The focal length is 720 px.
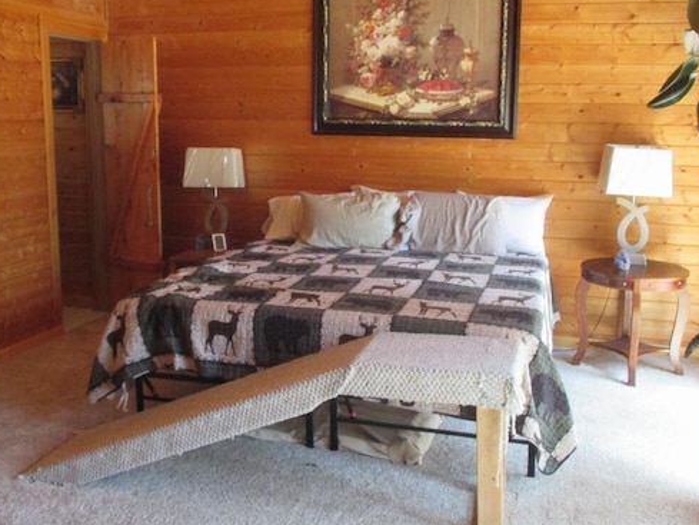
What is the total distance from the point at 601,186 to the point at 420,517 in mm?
2324

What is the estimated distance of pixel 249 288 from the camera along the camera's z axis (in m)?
3.31

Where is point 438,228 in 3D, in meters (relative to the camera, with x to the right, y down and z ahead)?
(0.51, -0.20, 4.19)

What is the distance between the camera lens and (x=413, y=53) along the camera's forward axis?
4.47 metres

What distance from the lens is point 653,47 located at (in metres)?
4.13

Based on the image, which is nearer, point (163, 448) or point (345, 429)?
point (163, 448)

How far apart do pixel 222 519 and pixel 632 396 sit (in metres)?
2.24

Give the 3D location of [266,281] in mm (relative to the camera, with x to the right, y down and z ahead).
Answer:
(-397, 88, 3437)

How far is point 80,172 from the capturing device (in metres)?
5.27

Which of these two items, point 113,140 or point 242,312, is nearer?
point 242,312

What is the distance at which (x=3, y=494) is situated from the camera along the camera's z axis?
273 cm

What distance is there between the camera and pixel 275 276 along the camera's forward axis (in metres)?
3.53

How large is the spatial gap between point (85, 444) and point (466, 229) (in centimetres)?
233

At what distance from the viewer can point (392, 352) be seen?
256cm

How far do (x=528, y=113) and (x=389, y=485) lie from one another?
251cm

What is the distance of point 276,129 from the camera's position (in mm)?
4794

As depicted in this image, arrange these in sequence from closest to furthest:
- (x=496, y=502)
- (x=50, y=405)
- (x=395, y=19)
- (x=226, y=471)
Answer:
(x=496, y=502)
(x=226, y=471)
(x=50, y=405)
(x=395, y=19)

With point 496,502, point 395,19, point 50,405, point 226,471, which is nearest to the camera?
point 496,502

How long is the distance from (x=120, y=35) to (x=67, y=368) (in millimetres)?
2413

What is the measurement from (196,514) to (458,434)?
3.39ft

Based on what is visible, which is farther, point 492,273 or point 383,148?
point 383,148

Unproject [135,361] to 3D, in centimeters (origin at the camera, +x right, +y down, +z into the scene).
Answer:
(-93, 43, 312)

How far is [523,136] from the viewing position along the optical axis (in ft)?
14.4
